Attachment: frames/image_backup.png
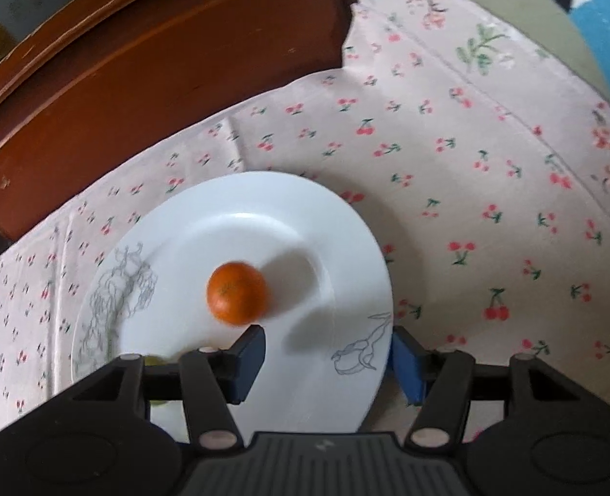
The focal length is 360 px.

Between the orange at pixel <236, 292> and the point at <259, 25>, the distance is 22 centimeters.
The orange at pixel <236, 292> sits 18 centimeters from the camera.
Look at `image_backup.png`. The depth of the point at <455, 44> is 17 centimeters.
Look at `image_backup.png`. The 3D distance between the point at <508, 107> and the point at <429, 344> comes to 13 centimeters.
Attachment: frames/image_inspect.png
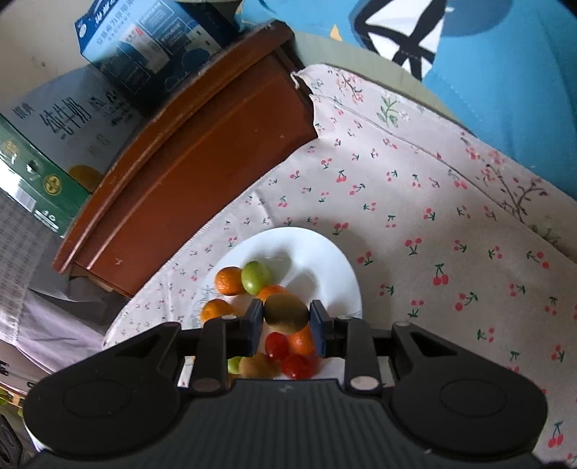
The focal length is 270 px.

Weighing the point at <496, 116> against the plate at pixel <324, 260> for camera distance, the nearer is the point at <496, 116>.
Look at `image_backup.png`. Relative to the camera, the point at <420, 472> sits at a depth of 5 centimeters.
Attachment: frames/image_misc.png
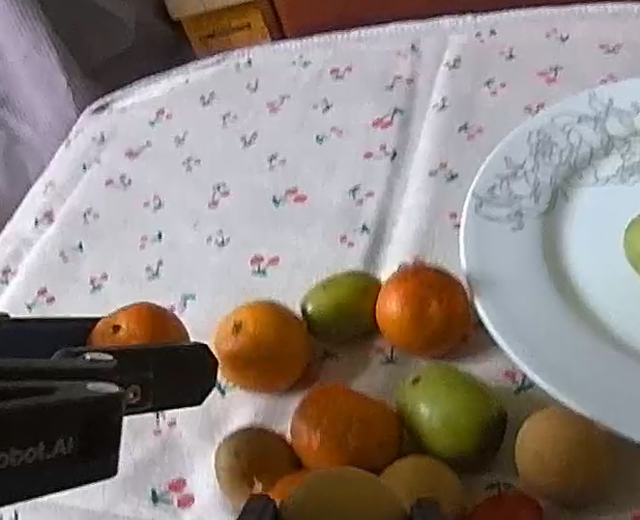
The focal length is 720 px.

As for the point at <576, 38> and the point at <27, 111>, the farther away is the point at <27, 111>.
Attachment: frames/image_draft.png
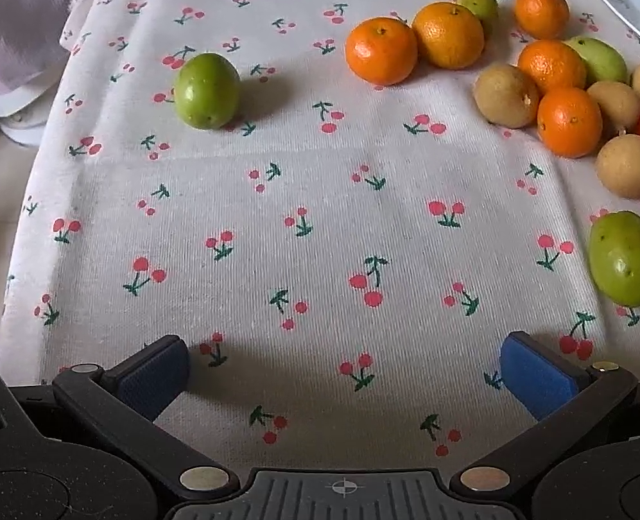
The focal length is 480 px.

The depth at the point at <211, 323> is 16 centimeters.
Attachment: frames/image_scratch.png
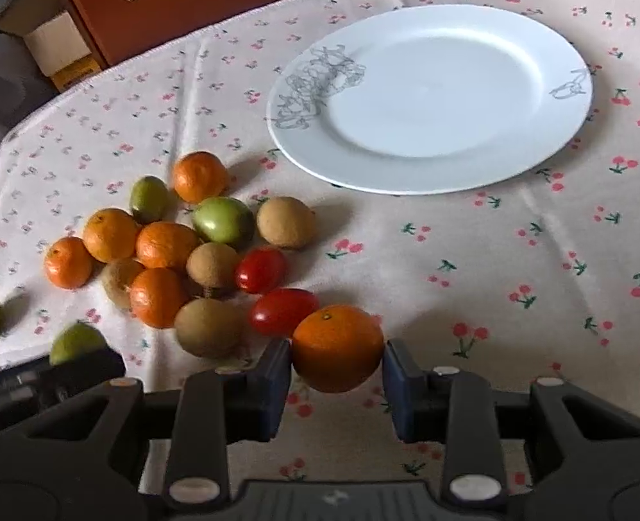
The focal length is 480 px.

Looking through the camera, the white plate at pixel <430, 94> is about 28 centimeters away.
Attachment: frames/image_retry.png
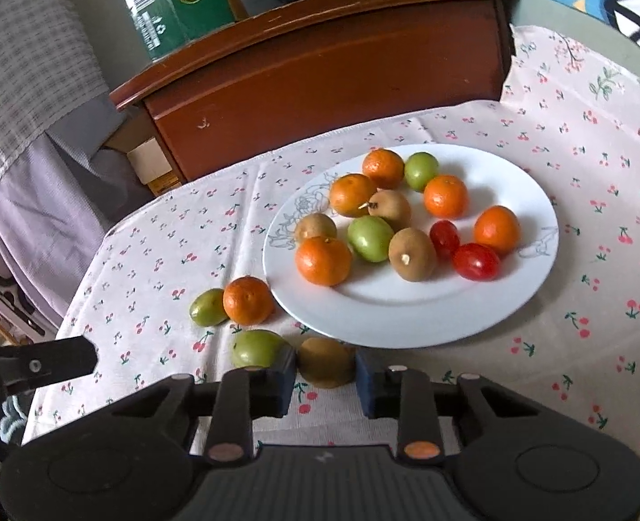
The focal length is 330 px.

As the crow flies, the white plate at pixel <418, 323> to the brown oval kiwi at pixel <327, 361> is 6 centimeters.
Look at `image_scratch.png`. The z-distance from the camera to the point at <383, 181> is 24 centimeters.
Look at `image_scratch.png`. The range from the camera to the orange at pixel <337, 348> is 13 centimeters.
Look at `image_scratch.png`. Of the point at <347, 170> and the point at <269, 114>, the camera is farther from the point at <269, 114>.
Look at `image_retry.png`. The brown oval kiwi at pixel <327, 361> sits 14 centimeters from the camera.
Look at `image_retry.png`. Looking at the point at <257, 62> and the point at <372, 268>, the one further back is the point at <257, 62>.
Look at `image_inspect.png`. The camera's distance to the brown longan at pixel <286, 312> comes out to 14 centimeters.
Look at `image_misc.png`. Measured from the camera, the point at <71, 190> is 42 centimeters away.
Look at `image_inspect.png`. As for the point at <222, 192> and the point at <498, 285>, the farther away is the point at <222, 192>.
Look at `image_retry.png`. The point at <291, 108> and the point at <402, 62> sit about 14 centimeters from each other.
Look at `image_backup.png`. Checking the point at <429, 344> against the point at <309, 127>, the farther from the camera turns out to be the point at <309, 127>.
